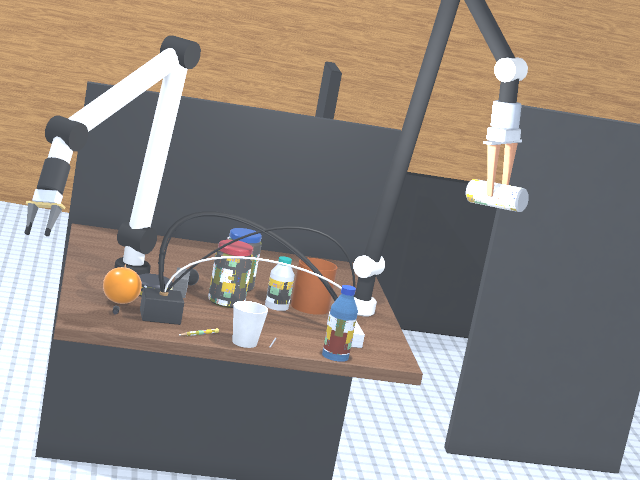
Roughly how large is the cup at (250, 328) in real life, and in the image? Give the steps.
Actual size: about 10.1 cm
Endpoints: (250, 302), (250, 347)
Apparent size = 347 - 302 = 45 px
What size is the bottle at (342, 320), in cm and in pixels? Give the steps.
Actual size: about 16.5 cm
Endpoints: (334, 360), (349, 286)
Apparent size = sqrt((349 - 334)^2 + (360 - 286)^2) = 76 px
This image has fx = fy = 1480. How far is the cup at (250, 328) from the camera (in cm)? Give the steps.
Depth = focal length * actual size / apparent size = 1480 * 10.1 / 45 = 332.2 cm
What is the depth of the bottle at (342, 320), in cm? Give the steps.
Depth = focal length * actual size / apparent size = 1480 * 16.5 / 76 = 321.3 cm
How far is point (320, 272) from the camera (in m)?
3.297
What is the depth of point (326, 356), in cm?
315.3
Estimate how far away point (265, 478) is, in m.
4.035
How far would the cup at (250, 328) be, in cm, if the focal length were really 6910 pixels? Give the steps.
Depth = focal length * actual size / apparent size = 6910 * 10.1 / 45 = 1550.9 cm
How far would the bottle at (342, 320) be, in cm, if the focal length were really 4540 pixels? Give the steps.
Depth = focal length * actual size / apparent size = 4540 * 16.5 / 76 = 985.7 cm
